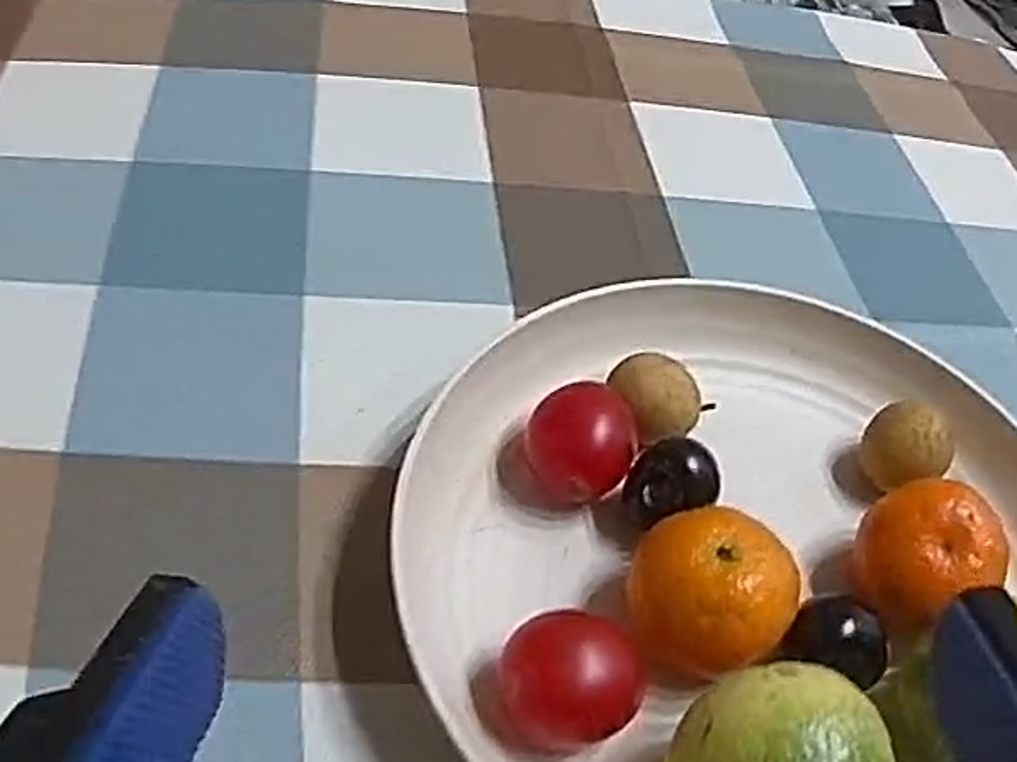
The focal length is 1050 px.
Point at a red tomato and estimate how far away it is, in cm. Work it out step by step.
Pixel: (571, 672)
Edge pixels: (502, 695), (640, 660)
Span in pixels = sqrt((640 - 502)^2 + (695 - 660)^2) = 142 px
Real span: about 3.5 cm
Depth = focal length * real span / span in pixels = 1050 * 3.5 / 142 = 25.9 cm
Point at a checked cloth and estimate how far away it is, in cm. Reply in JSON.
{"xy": [72, 275], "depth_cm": 34.4}
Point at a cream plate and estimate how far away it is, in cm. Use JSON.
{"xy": [797, 374], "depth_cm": 37.1}
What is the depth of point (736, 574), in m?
0.264
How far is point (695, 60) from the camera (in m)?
0.552
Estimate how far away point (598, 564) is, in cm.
30.4
